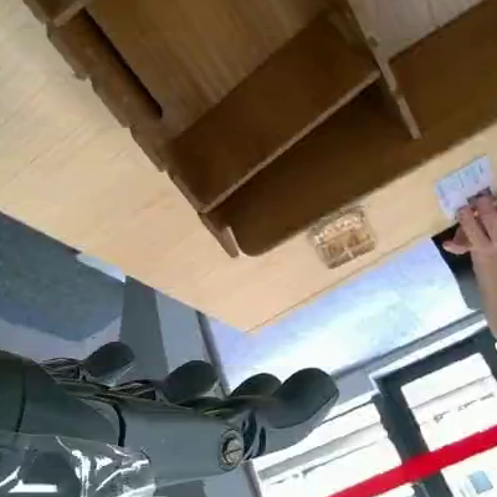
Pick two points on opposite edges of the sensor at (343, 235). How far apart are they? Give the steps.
True size ~ 6.0 cm
Edge pixels: (315, 249), (369, 224)
Apparent size = sqrt((369 - 315)**2 + (249 - 224)**2) = 60 px
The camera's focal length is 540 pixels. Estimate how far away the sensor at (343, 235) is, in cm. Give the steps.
Distance = focal length * true size / apparent size = 540 * 6.0 / 60 = 54.0 cm
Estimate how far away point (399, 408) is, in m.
3.221
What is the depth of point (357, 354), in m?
3.192
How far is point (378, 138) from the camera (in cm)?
24.6
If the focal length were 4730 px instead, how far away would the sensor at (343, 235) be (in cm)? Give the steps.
Distance = focal length * true size / apparent size = 4730 * 6.0 / 60 = 473.0 cm
